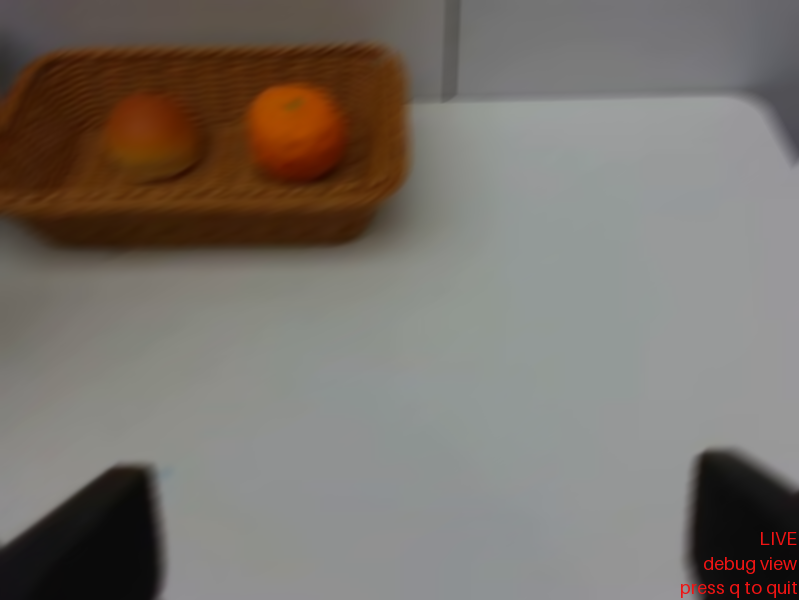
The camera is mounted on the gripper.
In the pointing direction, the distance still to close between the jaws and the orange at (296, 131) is 44.3 cm.
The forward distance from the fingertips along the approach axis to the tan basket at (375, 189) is 37.4 cm.
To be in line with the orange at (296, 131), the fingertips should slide 7.5 cm to the left.
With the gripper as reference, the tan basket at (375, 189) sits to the left.
